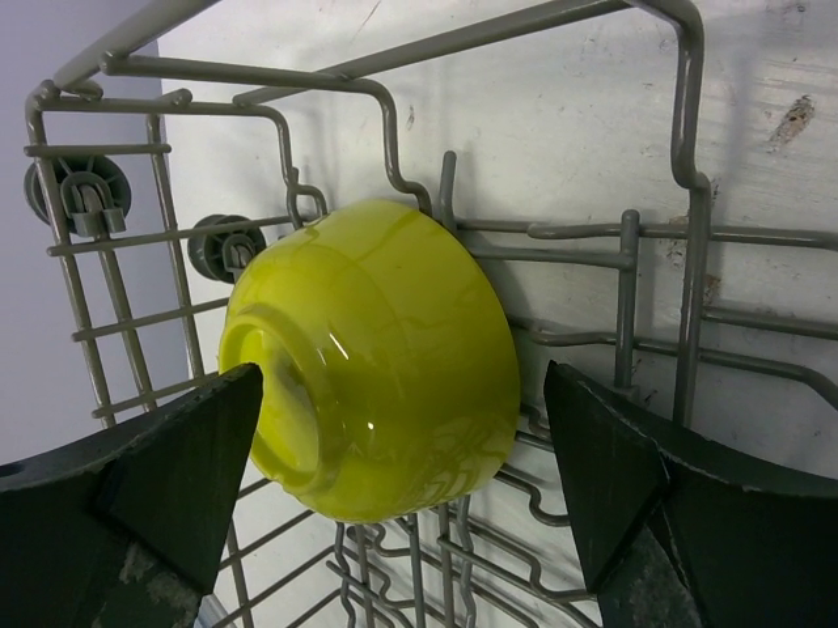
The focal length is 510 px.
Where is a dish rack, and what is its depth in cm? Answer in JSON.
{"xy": [80, 195], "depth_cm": 16.5}
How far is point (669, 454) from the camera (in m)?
0.082
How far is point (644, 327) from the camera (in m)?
0.127
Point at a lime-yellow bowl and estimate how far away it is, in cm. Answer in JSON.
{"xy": [371, 321], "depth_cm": 13.0}
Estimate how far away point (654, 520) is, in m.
0.080
